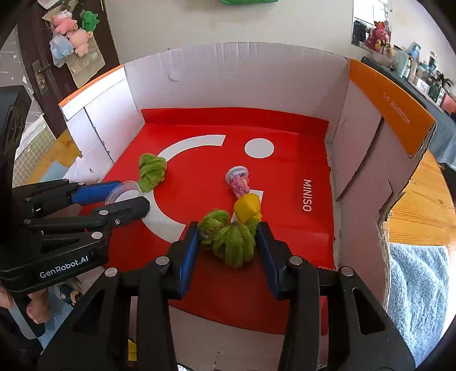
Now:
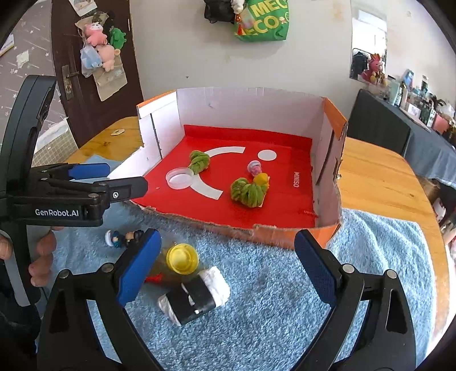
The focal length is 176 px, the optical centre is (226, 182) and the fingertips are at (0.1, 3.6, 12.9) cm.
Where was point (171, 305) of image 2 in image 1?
out of view
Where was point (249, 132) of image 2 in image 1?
[232, 112]
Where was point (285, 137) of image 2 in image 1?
[287, 117]
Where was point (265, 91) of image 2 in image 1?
[251, 48]
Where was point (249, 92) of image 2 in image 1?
[225, 50]
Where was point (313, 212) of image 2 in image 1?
[333, 264]
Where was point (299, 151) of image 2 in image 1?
[308, 140]
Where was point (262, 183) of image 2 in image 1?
[249, 216]
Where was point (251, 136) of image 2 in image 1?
[235, 117]
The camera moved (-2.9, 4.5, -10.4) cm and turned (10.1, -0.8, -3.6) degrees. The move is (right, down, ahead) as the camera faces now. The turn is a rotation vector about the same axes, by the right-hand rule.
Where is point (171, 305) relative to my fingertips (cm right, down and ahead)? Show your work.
In image 1: out of view, so can't triangulate
Depth ≈ 11.5 cm
Right of the camera ≈ -4.6 cm
Down from the camera ≈ 10.2 cm
Offset = (right, down, depth) - fingertips = (-4.6, 10.2, 11.5) - (0.1, 3.6, 12.9) = (-4.7, 6.6, -1.4) cm
Between the fingers? no
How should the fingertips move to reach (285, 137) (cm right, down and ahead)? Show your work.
In image 1: (287, 117)
Lens distortion: small
Without the rotation = (287, 117) rotated by (-10.1, 0.8, 3.6) degrees = (290, 154)
Shift in y = 154 - 137 = 17 px
Pixels from centre = 154 - 182 = -28 px
Depth = (focal length · move down - pixels from centre · move ahead) / shift = (176 · 4.5 - (-28) · (-10.4)) / 17 = (792 - 291.2) / 17 = 500.8 / 17 = 29.5 cm
Right of the camera ≈ 10.4 cm
Down from the camera ≈ -8.0 cm
Offset = (right, down, depth) - fingertips = (10.4, -8.0, 29.5) - (0.1, 3.6, 12.9) = (10.3, -11.6, 16.6) cm
Between the fingers? no
